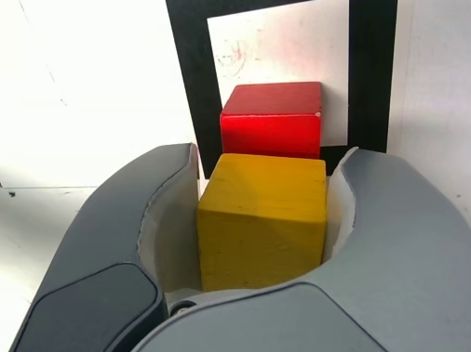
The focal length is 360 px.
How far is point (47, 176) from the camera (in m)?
0.252
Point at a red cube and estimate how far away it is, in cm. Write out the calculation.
Position in the image: (274, 117)
Endpoints: (220, 120), (320, 120)
Apparent span = 320 - 220 = 100 px
True span ≈ 3.9 cm
Depth = focal length · true span / apparent span = 360 · 3.9 / 100 = 14.0 cm
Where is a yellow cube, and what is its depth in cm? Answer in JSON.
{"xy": [262, 217], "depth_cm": 11.0}
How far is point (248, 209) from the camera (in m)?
0.113
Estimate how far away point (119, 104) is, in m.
0.205
